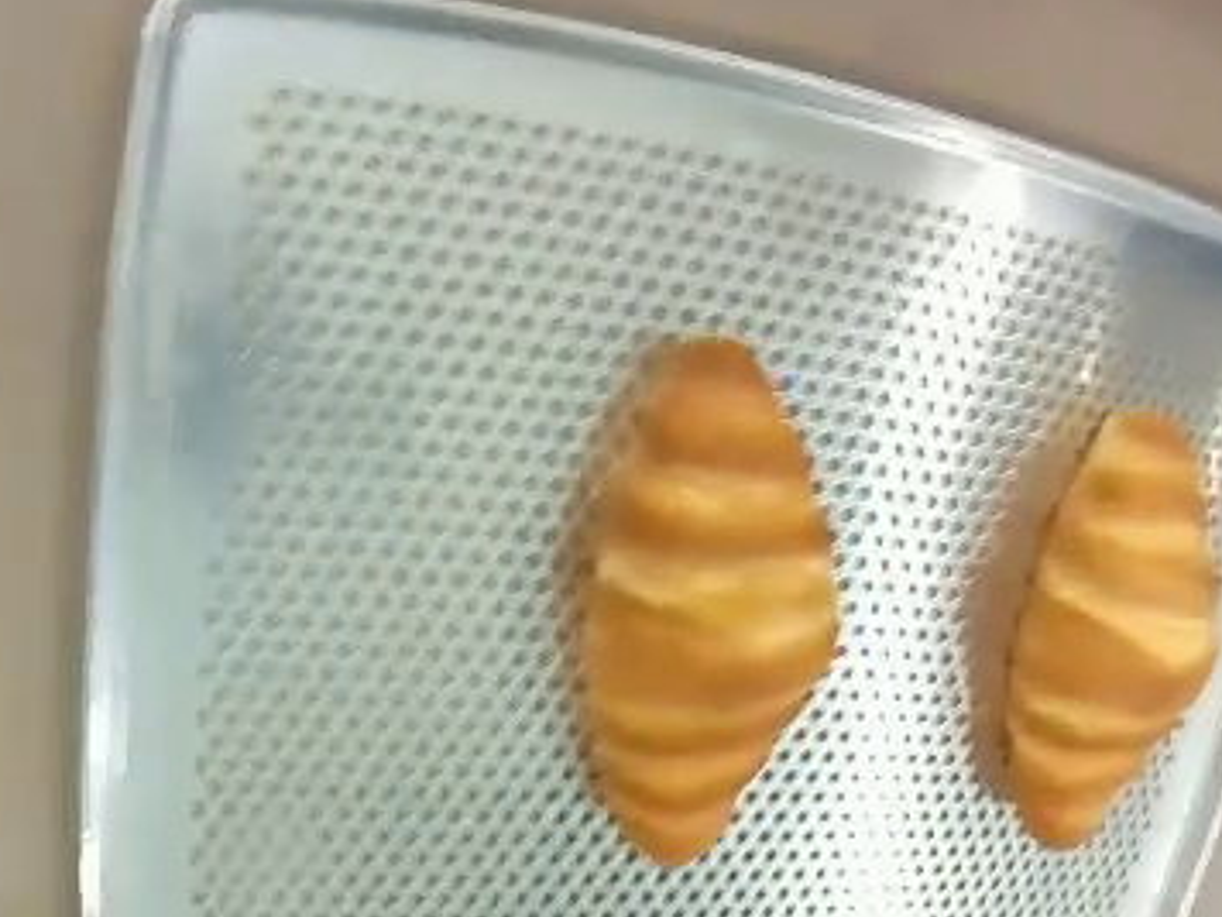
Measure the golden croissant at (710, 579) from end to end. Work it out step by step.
True size: about 13.8 cm
Edge pixels: (710, 338), (710, 843)
Apparent size = 843 - 338 = 505 px
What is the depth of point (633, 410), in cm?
32.8
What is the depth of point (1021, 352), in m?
0.35
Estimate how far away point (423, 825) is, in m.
0.35
